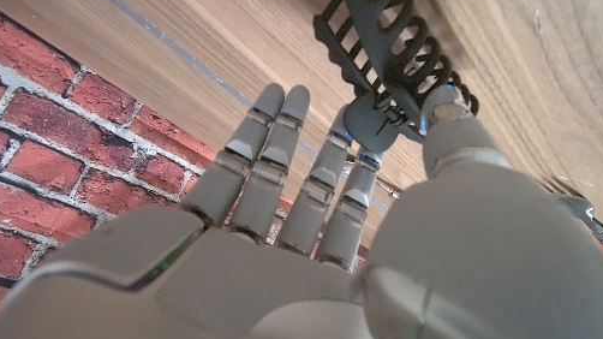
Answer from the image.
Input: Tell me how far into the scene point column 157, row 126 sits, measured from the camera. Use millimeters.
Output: 544 mm.
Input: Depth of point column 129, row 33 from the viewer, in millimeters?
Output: 315 mm.
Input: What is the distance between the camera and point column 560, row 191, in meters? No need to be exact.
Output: 0.24 m.
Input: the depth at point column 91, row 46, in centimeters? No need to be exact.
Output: 39 cm.
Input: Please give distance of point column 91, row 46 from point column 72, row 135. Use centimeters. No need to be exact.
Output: 18 cm.
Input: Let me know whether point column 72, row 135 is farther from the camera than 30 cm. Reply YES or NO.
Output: YES.
